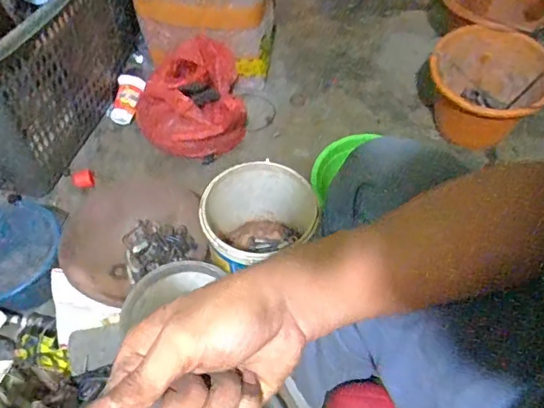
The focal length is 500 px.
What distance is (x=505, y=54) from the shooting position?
102.4cm

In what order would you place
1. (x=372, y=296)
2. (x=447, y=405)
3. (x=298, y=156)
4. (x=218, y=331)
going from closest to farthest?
(x=218, y=331) → (x=372, y=296) → (x=447, y=405) → (x=298, y=156)

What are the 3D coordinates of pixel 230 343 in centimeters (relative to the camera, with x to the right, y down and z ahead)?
(-2.1, 7.3, 25.6)

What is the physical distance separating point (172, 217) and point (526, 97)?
79.1 centimetres

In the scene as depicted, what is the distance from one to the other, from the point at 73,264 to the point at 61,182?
22.9 cm

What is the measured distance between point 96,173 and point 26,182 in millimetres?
124

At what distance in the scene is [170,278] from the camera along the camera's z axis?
780mm

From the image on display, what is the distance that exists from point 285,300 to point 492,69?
935 millimetres

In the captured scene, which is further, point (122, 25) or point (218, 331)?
point (122, 25)

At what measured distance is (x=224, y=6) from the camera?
0.980 metres

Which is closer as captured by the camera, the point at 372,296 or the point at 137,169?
the point at 372,296

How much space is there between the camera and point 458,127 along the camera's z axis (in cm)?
106.0

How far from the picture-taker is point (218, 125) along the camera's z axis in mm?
987

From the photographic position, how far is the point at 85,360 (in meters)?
0.792

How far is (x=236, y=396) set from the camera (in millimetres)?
264

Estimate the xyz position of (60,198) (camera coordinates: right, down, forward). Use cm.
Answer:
(-40.8, -0.7, 101.0)

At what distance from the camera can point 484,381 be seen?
0.424 metres

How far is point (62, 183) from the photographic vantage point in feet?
3.328

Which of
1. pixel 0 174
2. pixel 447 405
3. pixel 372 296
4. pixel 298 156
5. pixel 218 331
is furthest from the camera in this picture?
pixel 298 156

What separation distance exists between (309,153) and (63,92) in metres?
0.470

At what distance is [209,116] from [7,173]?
37.2cm

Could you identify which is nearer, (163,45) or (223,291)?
(223,291)

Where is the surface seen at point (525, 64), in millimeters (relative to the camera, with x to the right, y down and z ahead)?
(532, -292, 1030)
